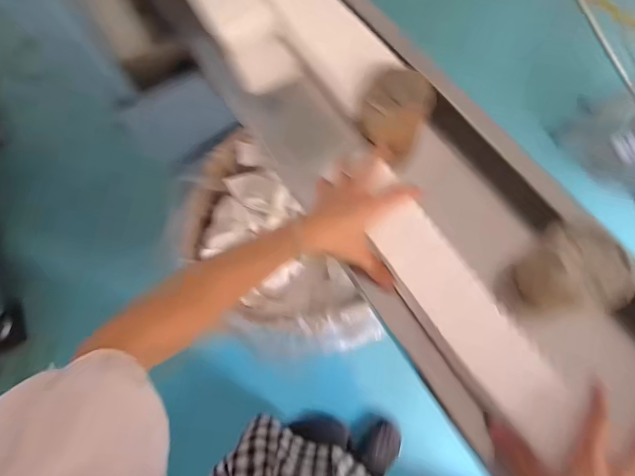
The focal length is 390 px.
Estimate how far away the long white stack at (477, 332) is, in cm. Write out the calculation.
Endpoints: (381, 219), (568, 445)
Real span ≈ 32.1 cm
Span in the image = √((568 - 381)² + (445 - 219)²) = 293 px
Distance from the camera = focal length × real span / span in the image = 390 × 32.1 / 293 = 42.7 cm
